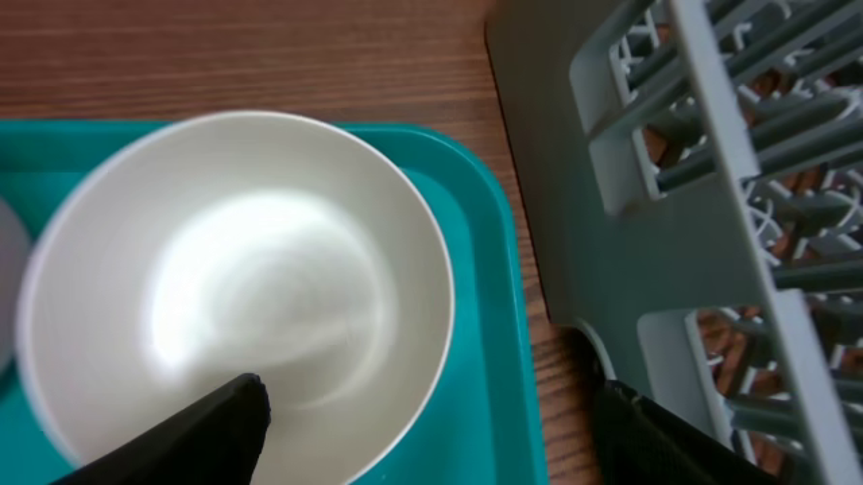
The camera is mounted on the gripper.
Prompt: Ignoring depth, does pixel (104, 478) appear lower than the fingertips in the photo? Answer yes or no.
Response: Yes.

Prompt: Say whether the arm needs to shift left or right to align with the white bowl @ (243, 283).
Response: Left.

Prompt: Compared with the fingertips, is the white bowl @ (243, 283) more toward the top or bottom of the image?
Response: Top.

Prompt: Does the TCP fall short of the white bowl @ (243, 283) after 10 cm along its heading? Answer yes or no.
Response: No.

